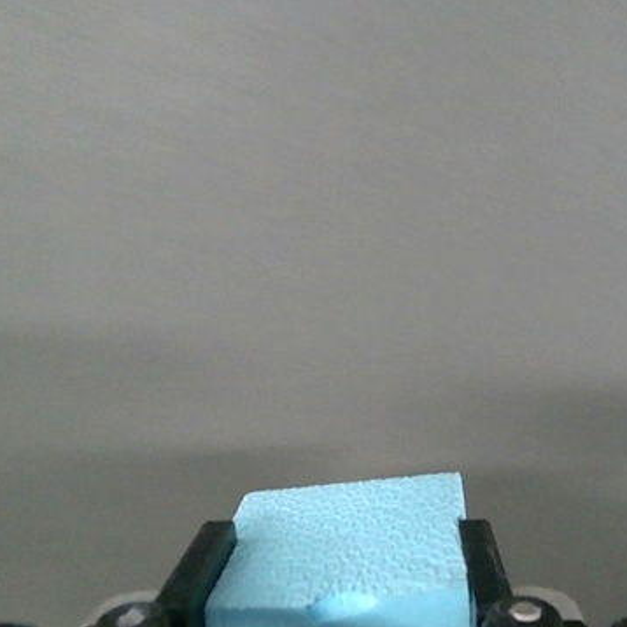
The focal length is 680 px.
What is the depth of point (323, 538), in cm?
14.8
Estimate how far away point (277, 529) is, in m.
0.154
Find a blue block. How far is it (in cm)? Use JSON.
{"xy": [340, 622], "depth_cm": 12.5}
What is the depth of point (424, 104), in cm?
25.7
